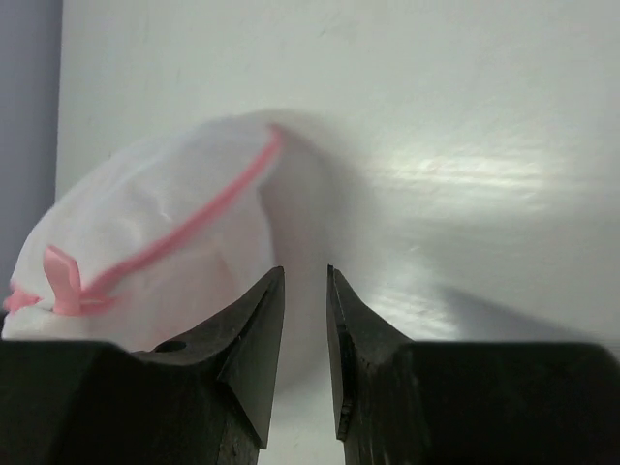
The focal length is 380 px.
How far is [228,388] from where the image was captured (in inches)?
2.69

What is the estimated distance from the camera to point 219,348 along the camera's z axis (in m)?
0.074

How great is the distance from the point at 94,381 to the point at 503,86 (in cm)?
16.1

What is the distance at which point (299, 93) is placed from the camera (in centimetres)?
22.1

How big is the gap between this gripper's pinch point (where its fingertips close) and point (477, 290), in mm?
70

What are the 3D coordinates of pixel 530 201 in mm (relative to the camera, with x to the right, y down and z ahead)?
(78, -11, 140)

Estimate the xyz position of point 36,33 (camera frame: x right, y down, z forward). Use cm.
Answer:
(-42.0, -29.4, 56.2)

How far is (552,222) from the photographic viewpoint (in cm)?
13.5

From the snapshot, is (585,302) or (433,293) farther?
(433,293)

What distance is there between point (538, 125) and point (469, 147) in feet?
0.084

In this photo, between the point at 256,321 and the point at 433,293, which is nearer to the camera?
the point at 256,321

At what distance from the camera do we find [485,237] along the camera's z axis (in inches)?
5.93

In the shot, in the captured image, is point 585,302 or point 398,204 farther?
point 398,204

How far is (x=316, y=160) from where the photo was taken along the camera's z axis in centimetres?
21.2

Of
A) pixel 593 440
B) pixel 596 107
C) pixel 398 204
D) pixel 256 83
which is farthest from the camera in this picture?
pixel 256 83

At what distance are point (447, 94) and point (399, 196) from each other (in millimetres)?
48

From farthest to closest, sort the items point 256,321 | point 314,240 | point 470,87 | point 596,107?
point 314,240 → point 470,87 → point 596,107 → point 256,321

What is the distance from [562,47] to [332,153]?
4.28 inches

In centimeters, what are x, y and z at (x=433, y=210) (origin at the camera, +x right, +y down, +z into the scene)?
(5.0, -0.9, 16.6)

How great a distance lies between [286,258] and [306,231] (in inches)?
0.91

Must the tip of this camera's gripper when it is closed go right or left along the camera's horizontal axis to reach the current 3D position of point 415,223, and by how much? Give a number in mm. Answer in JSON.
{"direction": "right", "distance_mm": 49}

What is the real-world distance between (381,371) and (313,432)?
0.653 feet

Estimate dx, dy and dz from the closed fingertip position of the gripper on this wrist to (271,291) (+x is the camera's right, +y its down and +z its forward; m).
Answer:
(-0.009, 0.001, -0.028)

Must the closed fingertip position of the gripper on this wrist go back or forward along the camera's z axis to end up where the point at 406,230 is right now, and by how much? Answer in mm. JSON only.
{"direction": "forward", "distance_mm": 25}

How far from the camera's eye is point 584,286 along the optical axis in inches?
5.05

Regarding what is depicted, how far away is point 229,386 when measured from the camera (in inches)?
2.71

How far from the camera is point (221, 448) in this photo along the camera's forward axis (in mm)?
72
